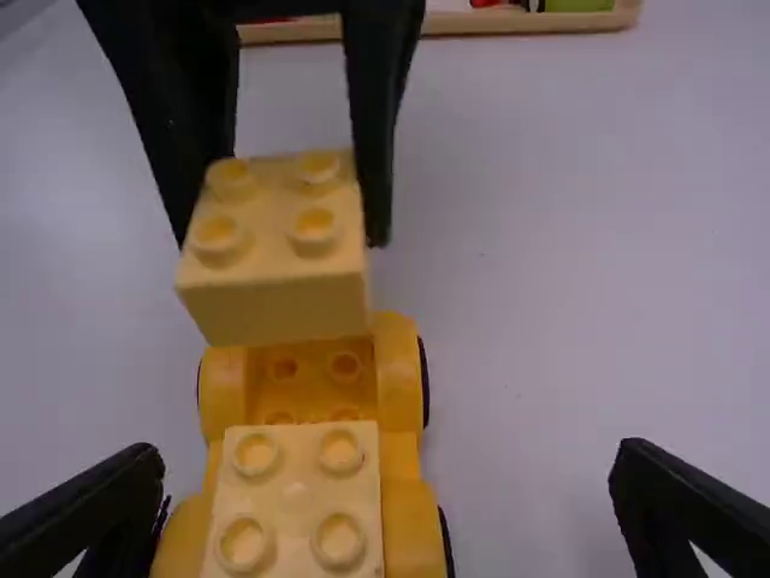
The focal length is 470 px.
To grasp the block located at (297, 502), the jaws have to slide left.
